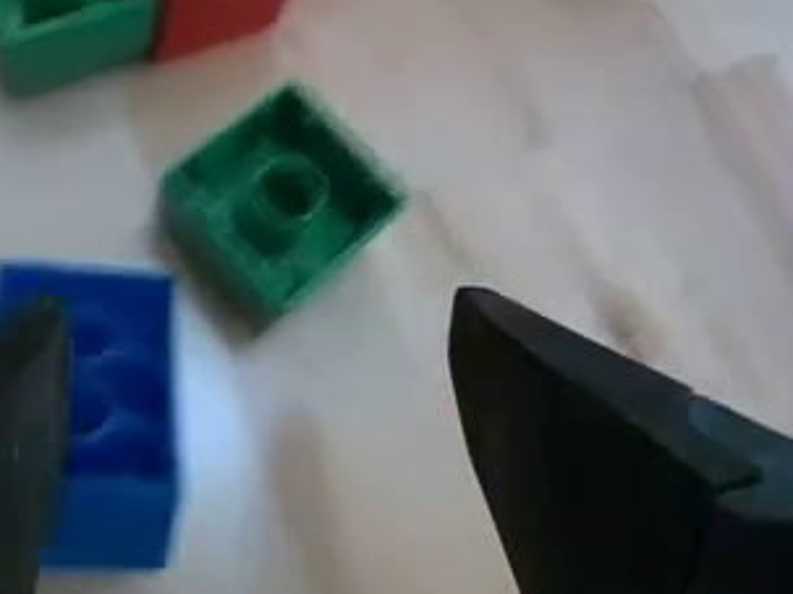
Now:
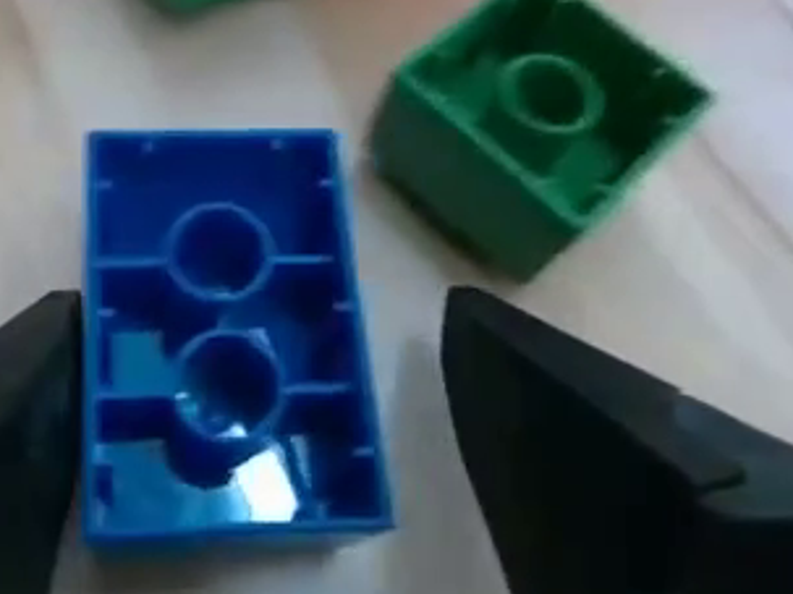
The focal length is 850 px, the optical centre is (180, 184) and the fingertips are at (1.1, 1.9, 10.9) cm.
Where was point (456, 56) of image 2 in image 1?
[220, 157]
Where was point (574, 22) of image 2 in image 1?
[315, 134]
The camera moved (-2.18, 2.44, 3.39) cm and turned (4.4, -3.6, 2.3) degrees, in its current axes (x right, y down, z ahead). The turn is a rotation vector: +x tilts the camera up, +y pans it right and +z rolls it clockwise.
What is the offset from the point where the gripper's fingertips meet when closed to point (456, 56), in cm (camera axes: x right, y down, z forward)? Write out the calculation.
Same point in image 1: (220, 157)
Lens distortion: small
Without the rotation = (220, 157) rotated by (-4.4, 3.6, -2.3) degrees = (274, 220)
Disparity in x = 274 − 456 = -182 px
Pixels from centre = 274 − 180 = 94 px
Depth = (focal length × move right − pixels from centre × move ahead) / disparity = (850 × (-2.18) − 94 × 3.39) / (-182) = (-1853 − 318.66) / (-182) = -2171.66 / (-182) = 11.9 cm
Right of the camera = (x − centre x) × depth / focal length = (456 − 180) × 11.9 / 850 = 3.9 cm
Down from the camera = (y − centre y) × depth / focal length = (56 − 184) × 11.9 / 850 = -1.8 cm
Offset = (right, down, depth) − fingertips = (3.9, -1.8, 11.9) − (1.1, 1.9, 10.9) = (2.8, -3.7, 1.0) cm
Between the fingers? no
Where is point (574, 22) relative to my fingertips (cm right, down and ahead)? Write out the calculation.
Same point in image 1: (315, 134)
Lens distortion: small
Without the rotation = (315, 134) rotated by (-4.4, 3.6, -2.3) degrees = (369, 193)
Disparity in x = 369 − 574 = -205 px
Pixels from centre = 369 − 180 = 189 px
Depth = (focal length × move right − pixels from centre × move ahead) / disparity = (850 × (-2.18) − 189 × 3.39) / (-205) = (-1853 − 640.71) / (-205) = -2493.71 / (-205) = 12.2 cm
Right of the camera = (x − centre x) × depth / focal length = (574 − 180) × 12.2 / 850 = 5.7 cm
Down from the camera = (y − centre y) × depth / focal length = (22 − 184) × 12.2 / 850 = -2.3 cm
Offset = (right, down, depth) − fingertips = (5.7, -2.3, 12.2) − (1.1, 1.9, 10.9) = (4.6, -4.2, 1.3) cm
Between the fingers? no
